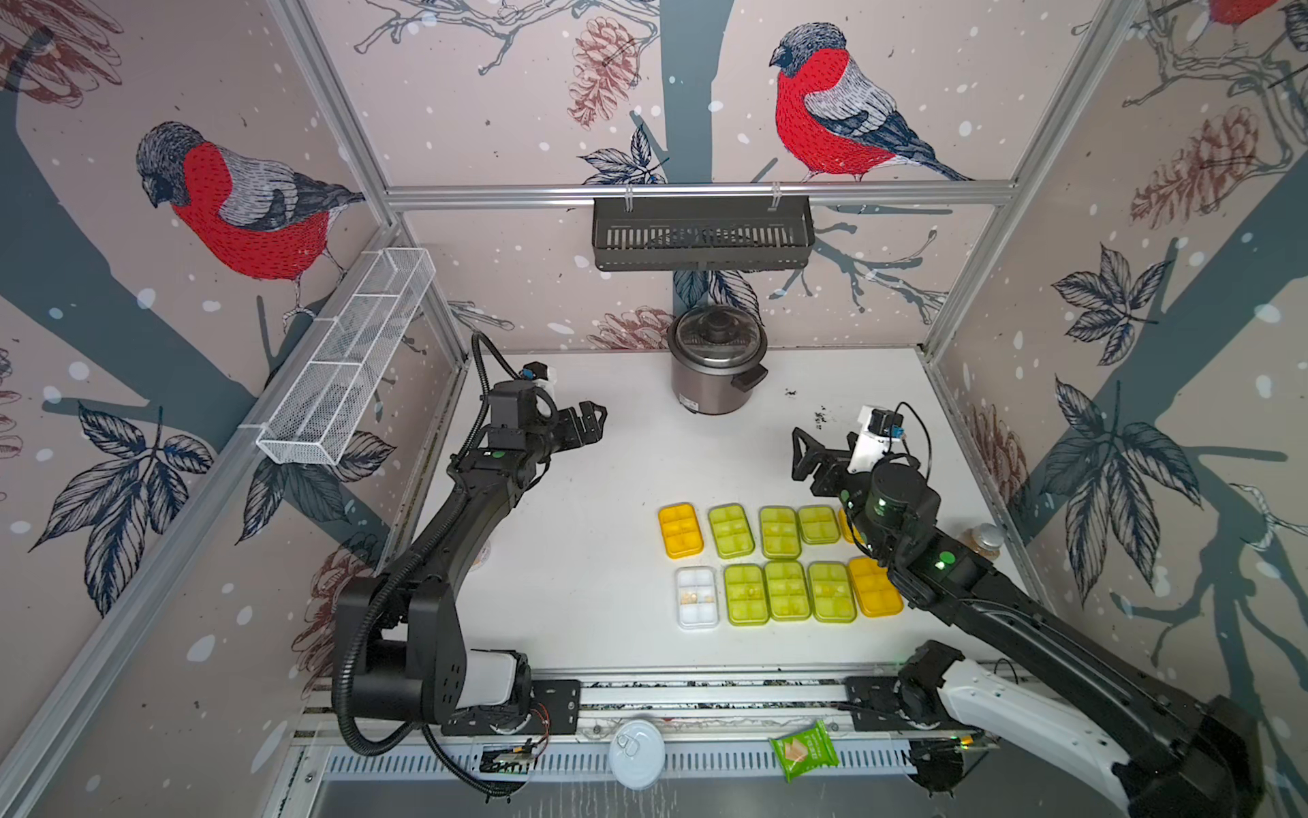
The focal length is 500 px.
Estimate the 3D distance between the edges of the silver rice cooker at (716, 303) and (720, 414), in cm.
25.0
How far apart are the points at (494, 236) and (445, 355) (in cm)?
36.8
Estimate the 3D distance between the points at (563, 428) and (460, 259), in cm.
54.8
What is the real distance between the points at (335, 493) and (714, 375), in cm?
70.4
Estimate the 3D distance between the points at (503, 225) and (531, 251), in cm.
7.7
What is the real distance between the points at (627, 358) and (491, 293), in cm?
35.8
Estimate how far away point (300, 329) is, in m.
0.768
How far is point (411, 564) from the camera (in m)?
0.450
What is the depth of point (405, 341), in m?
1.066
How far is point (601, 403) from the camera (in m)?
1.130
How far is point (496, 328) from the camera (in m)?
1.230
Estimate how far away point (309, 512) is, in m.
0.783
